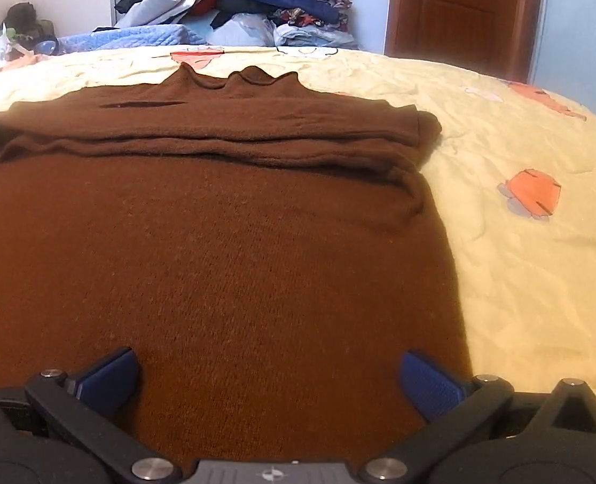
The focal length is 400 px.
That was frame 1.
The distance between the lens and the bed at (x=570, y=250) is 216 millimetres.
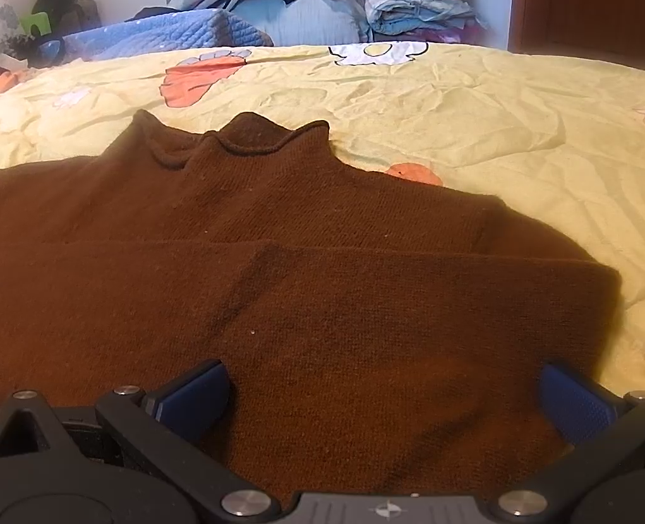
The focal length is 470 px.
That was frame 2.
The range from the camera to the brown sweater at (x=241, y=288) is 178 millimetres.
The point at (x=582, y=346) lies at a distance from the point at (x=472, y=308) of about 41 millimetres.
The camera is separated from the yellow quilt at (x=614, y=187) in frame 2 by 222 millimetres.
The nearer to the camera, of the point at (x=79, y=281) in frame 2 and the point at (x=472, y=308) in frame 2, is the point at (x=472, y=308) in frame 2.
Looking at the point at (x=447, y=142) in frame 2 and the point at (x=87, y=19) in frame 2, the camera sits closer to the point at (x=447, y=142) in frame 2.
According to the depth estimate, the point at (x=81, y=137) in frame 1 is 286 millimetres from the camera.
